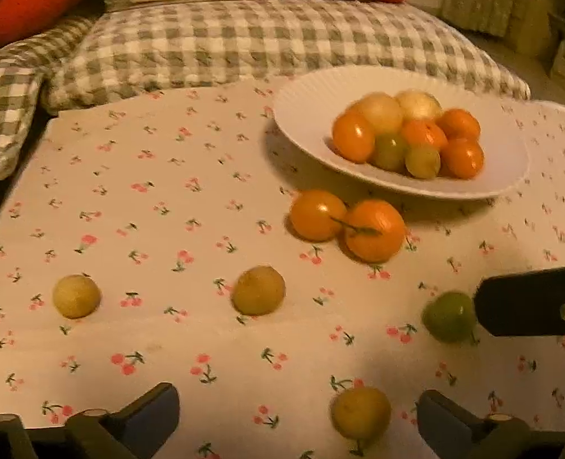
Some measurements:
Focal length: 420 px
Prompt: In terms of distance from the camera, by what margin does the spot at pixel (95, 101) exceed the spot at pixel (31, 234)? Use a full sentence.
Response: The extra depth of the spot at pixel (95, 101) over the spot at pixel (31, 234) is 13.0 cm.

Prompt: how far away is the spot at pixel (316, 255) from the spot at pixel (95, 101)
Use a full sentence.
Response: In the real scene, the spot at pixel (95, 101) and the spot at pixel (316, 255) are separated by 30.6 cm, point to point.

Prompt: Do you think the spot at pixel (316, 255) or the spot at pixel (329, 407) is closer to the camera? Use a full sentence.
Response: Of the spot at pixel (316, 255) and the spot at pixel (329, 407), the lower depth value goes to the spot at pixel (329, 407).

Prompt: Tell me the distance between the camera and the spot at pixel (101, 359). Use a full sentence.
Response: From the viewpoint of this photo, the spot at pixel (101, 359) is 20.1 cm away.

Prompt: Need depth of the spot at pixel (477, 229) from the camera. Use a full sentence.
Response: The depth at the spot at pixel (477, 229) is 28.4 cm.

Prompt: how far is the spot at pixel (329, 407) from the spot at pixel (103, 243) in real life
Use a full sentence.
Response: The actual distance between the spot at pixel (103, 243) and the spot at pixel (329, 407) is close to 18.2 cm.

Prompt: Along the viewing direction, how far away is the spot at pixel (103, 243)? Use a full sentence.
Response: Judging by eye, the spot at pixel (103, 243) is 26.6 cm from the camera.

Prompt: How far is the spot at pixel (477, 229) away from the spot at pixel (101, 359)? Use a full sentence.
Response: The vector from the spot at pixel (477, 229) to the spot at pixel (101, 359) has a length of 26.3 cm.

